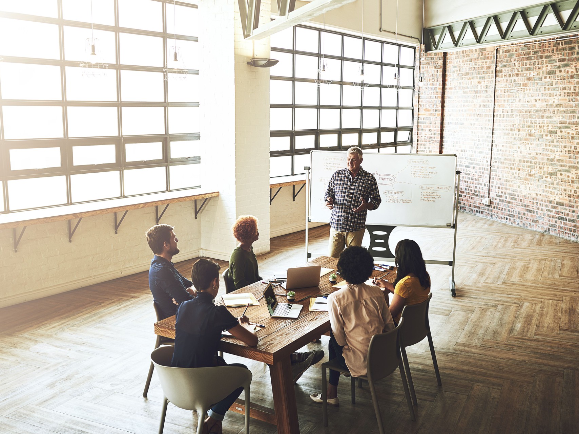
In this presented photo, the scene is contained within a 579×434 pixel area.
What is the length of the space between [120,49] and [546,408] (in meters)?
5.53

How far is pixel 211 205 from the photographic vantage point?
728 cm

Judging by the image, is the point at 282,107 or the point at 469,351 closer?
the point at 469,351

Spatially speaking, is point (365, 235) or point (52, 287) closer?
point (52, 287)

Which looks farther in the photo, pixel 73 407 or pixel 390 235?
pixel 390 235

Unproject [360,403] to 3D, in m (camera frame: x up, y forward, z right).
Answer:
(-1.26, 3.64, 0.48)

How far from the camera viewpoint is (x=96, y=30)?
592cm

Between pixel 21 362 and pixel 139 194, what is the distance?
2.86 m

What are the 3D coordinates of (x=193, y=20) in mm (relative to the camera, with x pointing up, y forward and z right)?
(2573, 7020, -1252)

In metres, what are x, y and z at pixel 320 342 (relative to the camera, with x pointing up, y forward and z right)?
(-1.08, 4.60, 0.27)

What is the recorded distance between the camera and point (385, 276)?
165 inches

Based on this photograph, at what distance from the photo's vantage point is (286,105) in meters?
8.51

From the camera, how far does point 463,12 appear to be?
1029 centimetres

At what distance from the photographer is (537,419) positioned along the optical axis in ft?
11.3

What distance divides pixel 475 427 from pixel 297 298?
1.38 metres

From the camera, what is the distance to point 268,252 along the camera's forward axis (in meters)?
7.70

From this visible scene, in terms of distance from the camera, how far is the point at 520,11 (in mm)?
9224

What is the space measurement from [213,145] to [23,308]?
10.1 ft

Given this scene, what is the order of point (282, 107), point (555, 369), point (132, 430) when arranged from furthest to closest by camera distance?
point (282, 107)
point (555, 369)
point (132, 430)

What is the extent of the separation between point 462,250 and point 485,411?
467 cm

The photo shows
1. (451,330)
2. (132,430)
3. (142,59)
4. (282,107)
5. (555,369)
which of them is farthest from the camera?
(282,107)

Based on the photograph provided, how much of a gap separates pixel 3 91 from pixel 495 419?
202 inches

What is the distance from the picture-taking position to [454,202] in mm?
6374
